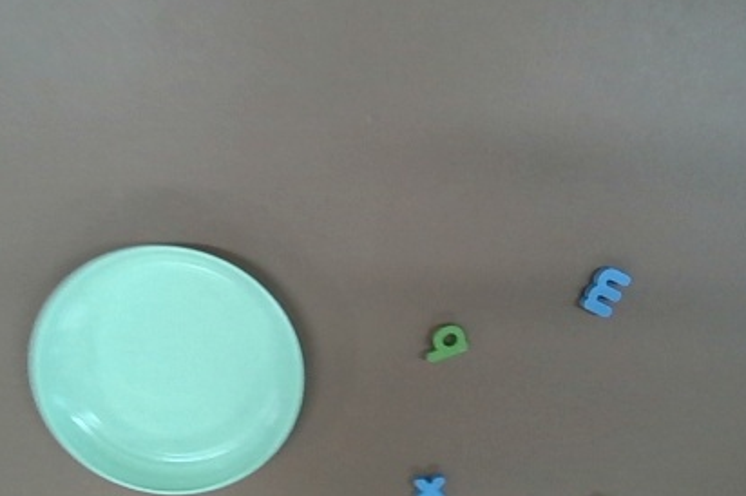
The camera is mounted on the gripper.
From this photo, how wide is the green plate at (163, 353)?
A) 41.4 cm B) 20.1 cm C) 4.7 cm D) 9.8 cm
B

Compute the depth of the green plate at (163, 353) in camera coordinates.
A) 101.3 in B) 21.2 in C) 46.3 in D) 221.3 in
B

